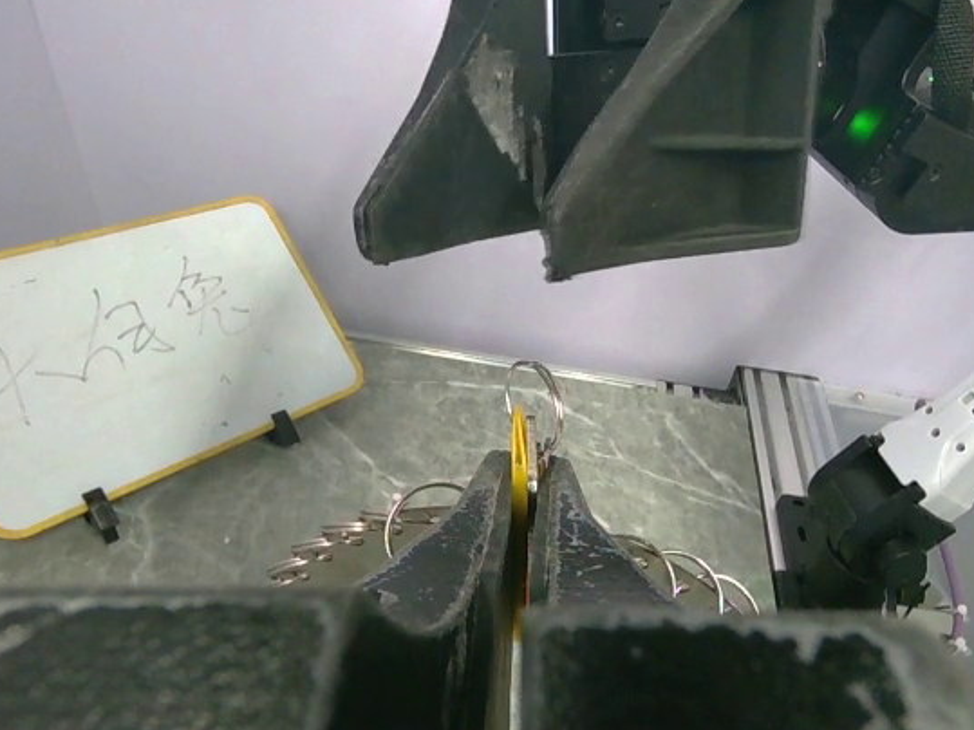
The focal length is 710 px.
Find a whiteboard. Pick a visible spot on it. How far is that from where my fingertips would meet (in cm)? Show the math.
Where the fingertips would meet: at (569, 479), depth ≈ 14.9 cm
Whiteboard: at (150, 344), depth ≈ 57.5 cm
Ahead = object depth - fingertip depth = 57.5 - 14.9 = 42.6 cm
Right of the fingertips ≈ -33.9 cm
Down from the fingertips ≈ -5.6 cm
Total distance = √(ahead² + right² + down²) = √(42.6² + (-33.9)² + (-5.6)²) = 54.7 cm
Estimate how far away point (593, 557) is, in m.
0.091
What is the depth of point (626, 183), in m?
0.137
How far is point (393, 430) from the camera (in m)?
0.655
